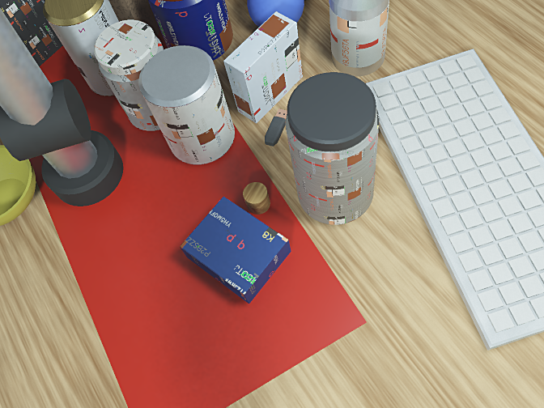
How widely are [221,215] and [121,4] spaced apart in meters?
0.280

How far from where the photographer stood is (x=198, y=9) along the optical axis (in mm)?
597

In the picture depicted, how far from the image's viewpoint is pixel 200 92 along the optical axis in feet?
1.688

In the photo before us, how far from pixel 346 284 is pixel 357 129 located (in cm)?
16.4

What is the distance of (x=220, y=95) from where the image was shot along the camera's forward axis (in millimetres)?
549

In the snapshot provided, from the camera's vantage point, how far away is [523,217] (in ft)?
1.698

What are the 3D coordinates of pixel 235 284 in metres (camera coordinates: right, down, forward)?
(-0.033, 0.073, 0.508)

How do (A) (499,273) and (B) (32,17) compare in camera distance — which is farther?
(B) (32,17)

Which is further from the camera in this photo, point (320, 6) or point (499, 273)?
point (320, 6)

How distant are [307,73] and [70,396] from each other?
0.419 m

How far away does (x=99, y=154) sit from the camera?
23.13 inches

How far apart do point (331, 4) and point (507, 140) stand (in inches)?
8.75

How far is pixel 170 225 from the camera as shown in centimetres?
57.8

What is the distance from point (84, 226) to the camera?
0.590 m

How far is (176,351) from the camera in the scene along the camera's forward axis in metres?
0.517

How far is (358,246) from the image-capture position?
54.3 centimetres

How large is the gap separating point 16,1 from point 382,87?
422 mm

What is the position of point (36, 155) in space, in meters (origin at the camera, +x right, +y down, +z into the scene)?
(-0.220, -0.046, 0.523)

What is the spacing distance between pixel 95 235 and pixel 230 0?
13.68 inches

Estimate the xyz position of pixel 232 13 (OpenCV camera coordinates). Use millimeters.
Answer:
(-49, -240, 707)
